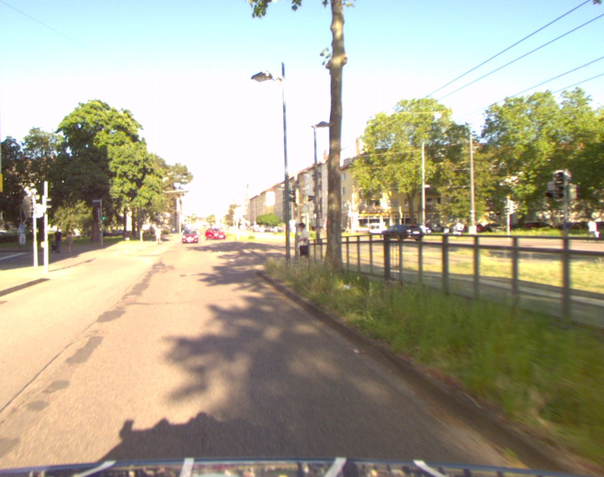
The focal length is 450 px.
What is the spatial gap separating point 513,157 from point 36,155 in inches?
2308

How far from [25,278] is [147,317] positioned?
8.71 metres

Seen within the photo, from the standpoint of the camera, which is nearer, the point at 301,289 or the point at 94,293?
the point at 301,289

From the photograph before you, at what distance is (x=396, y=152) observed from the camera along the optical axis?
7471cm

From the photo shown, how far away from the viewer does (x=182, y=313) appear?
331 inches

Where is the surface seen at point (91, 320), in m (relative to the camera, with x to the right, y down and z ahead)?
(-3.94, 1.56, 7.73)

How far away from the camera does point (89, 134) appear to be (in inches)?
1495

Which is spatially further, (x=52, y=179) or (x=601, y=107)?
(x=601, y=107)

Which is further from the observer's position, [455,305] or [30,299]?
[30,299]

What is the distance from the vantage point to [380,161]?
3130 inches

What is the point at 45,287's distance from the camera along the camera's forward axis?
39.0ft

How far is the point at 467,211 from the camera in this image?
61208 millimetres

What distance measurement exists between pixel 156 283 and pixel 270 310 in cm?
520

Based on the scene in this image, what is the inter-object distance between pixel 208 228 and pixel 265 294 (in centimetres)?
4582

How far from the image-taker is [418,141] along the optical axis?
240 ft

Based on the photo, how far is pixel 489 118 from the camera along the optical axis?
71.8m

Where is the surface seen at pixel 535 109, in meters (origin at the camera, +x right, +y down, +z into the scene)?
(28.31, -16.49, 66.76)

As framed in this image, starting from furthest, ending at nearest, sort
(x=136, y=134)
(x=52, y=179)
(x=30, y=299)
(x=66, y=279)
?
(x=136, y=134), (x=52, y=179), (x=66, y=279), (x=30, y=299)

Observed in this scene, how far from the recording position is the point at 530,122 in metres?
67.0

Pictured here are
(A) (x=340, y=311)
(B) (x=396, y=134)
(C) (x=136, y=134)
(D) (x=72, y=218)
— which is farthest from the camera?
(B) (x=396, y=134)

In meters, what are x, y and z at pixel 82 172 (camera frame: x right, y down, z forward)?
(-19.24, -5.84, 35.95)

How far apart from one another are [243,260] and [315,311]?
13.6 m

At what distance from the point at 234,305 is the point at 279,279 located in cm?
258
